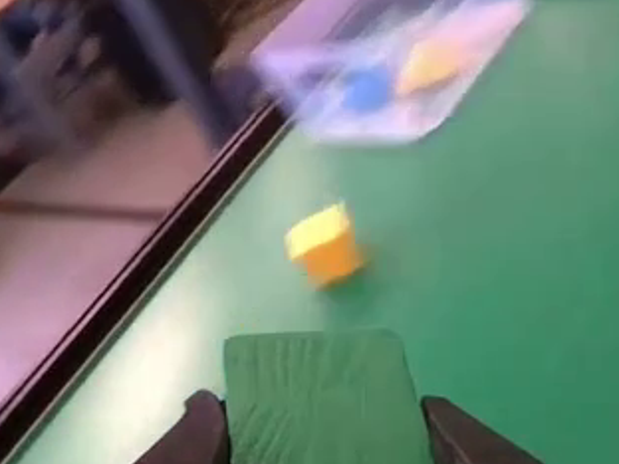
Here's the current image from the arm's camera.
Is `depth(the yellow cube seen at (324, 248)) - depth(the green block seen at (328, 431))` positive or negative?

positive

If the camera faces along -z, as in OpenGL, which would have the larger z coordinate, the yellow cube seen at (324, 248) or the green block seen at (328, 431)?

the green block

